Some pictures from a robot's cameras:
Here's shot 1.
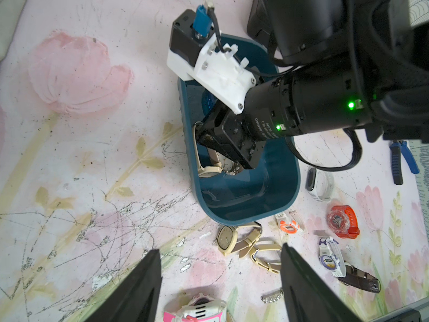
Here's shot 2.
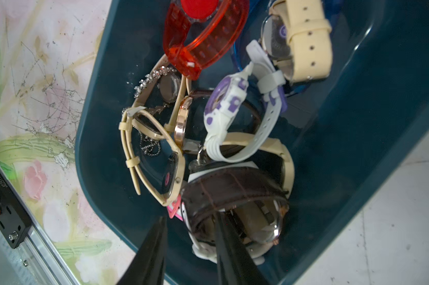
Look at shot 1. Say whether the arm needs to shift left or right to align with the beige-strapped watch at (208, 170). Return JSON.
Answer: {"estimate": "left"}
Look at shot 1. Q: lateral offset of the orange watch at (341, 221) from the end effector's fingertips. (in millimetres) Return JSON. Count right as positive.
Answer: {"right_mm": 231}
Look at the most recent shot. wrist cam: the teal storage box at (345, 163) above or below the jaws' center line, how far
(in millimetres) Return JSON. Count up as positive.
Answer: {"up_mm": 33}
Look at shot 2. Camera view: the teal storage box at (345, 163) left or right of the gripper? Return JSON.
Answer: {"estimate": "right"}
